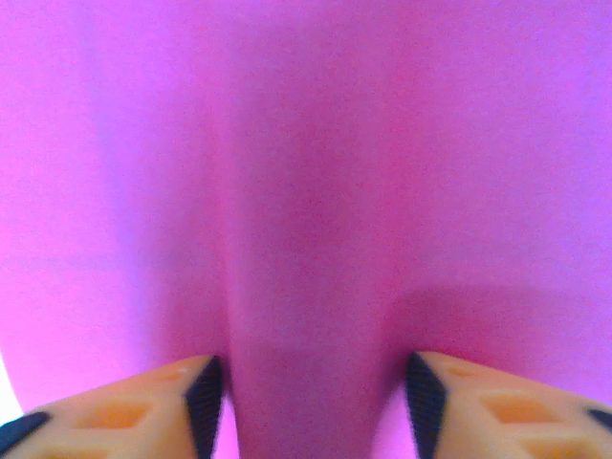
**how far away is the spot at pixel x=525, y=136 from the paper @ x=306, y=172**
4.3 centimetres.

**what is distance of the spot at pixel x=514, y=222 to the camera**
7.8 centimetres.

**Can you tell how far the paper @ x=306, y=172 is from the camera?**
7.0 centimetres.

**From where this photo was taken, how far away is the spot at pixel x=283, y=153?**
6.9 centimetres.

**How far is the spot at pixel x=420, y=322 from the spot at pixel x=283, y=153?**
4.9 centimetres.

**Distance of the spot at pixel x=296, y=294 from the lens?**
7.5 centimetres.

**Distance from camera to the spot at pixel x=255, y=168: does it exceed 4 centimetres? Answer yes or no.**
Yes.

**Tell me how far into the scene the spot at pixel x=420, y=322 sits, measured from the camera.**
8.5 centimetres.

